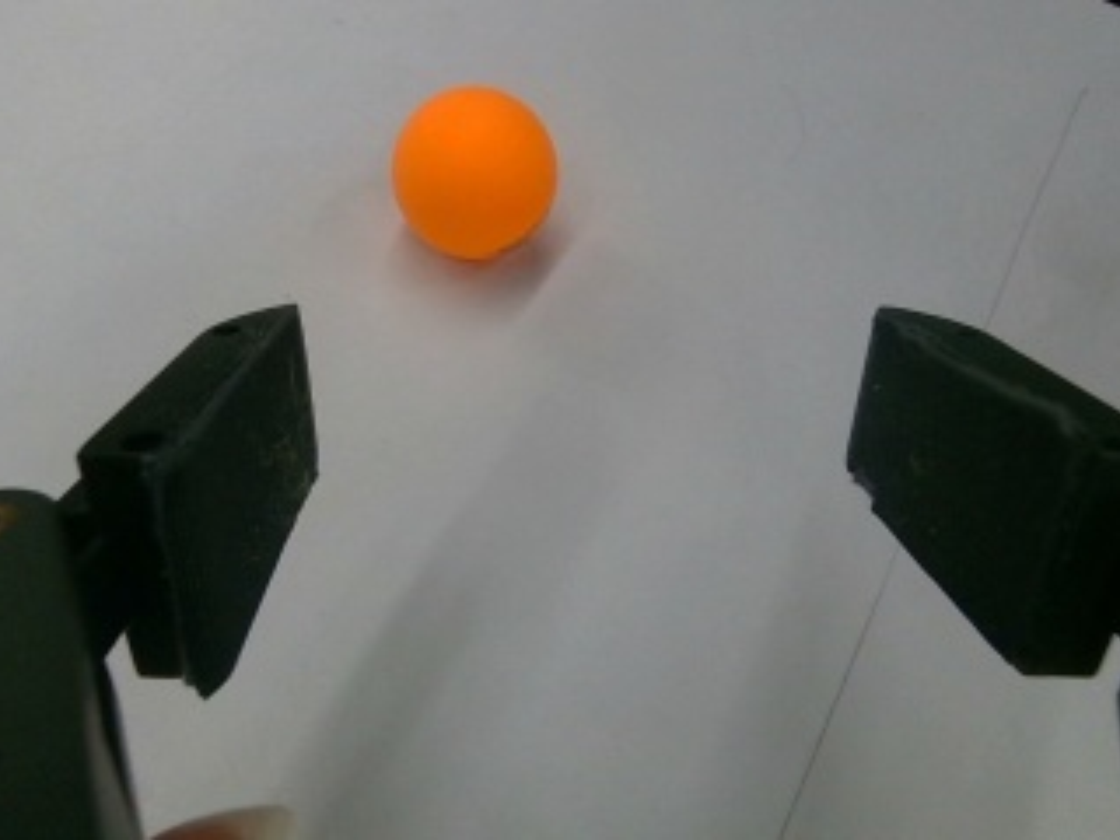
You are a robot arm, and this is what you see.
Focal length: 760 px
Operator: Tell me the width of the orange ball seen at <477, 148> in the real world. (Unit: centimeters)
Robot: That'd be about 3.7 cm.
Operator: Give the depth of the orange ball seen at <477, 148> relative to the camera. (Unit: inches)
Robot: About 6.7 in.
